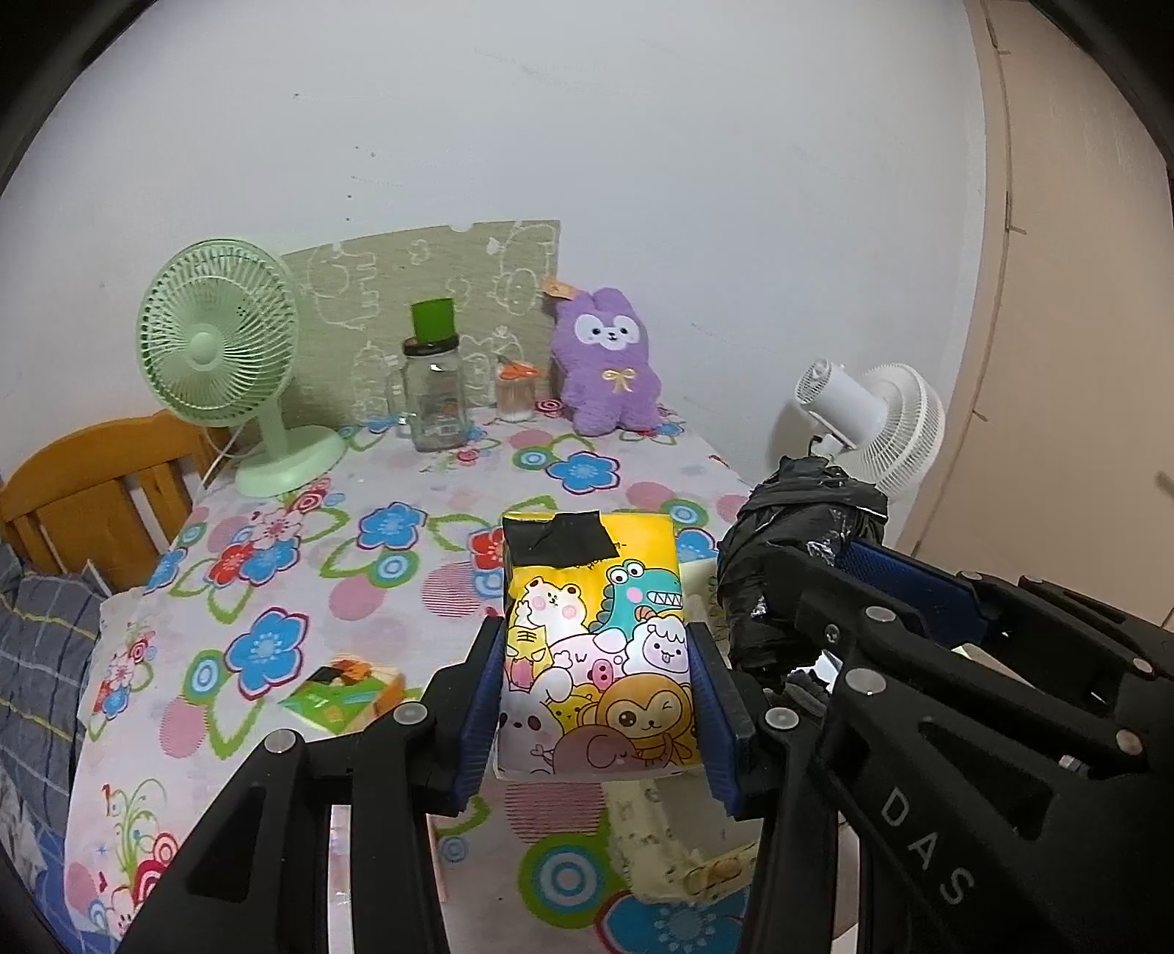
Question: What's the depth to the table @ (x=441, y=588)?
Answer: about 351 mm

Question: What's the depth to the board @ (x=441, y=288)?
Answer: about 556 mm

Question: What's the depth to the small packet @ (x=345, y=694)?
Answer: about 224 mm

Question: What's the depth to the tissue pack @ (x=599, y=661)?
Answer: about 101 mm

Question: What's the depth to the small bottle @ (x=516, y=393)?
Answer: about 585 mm

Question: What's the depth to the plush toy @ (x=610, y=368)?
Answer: about 561 mm

